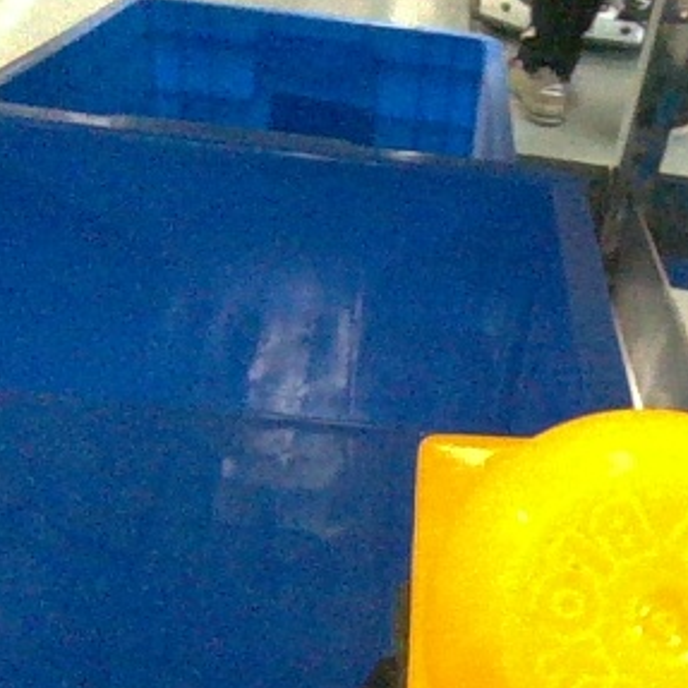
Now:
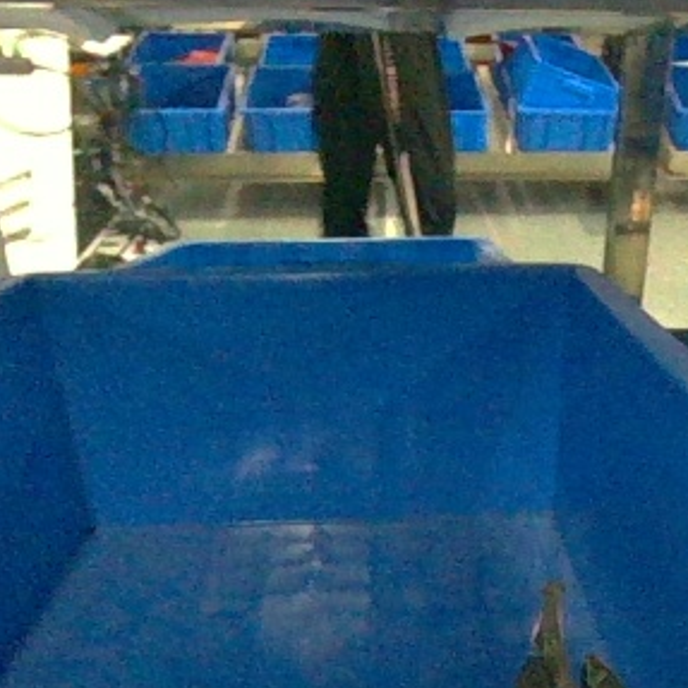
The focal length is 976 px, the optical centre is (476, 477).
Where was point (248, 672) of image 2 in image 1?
[113, 632]
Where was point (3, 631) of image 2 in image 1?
out of view
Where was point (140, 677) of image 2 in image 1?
out of view
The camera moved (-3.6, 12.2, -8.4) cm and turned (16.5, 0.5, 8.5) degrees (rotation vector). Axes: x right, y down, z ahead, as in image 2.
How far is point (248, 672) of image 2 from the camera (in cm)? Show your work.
Same point in image 1: (113, 632)
Lens distortion: small
With the camera's turn undone = (113, 632) rotated by (-16.5, -0.5, -8.5) degrees = (117, 1004)
Parallax in y = 1004 - 672 = 332 px
Pixels from centre = 1004 - 477 = 527 px
Depth = (focal length * move down - pixels from centre * move ahead) / parallax = (976 * 12.2 - 527 * (-8.4)) / 332 = (11907.2 - (-4426.8)) / 332 = 16334 / 332 = 49.2 cm
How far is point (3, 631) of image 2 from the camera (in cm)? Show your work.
Same point in image 1: out of view, so can't triangulate
Estimated depth ~ 49.3 cm
